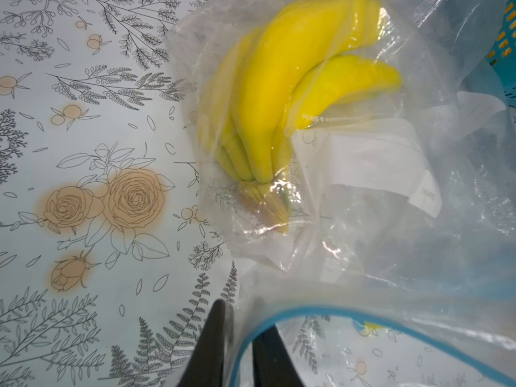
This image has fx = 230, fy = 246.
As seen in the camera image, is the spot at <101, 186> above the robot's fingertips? Yes.
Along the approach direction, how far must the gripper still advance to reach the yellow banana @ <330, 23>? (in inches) Estimated 4.6 inches.
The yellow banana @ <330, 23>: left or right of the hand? Right, judging by the image.
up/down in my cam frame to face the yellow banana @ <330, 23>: Camera frame says up.
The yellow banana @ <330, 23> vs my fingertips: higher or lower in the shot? In the shot, the yellow banana @ <330, 23> appears higher than the fingertips.
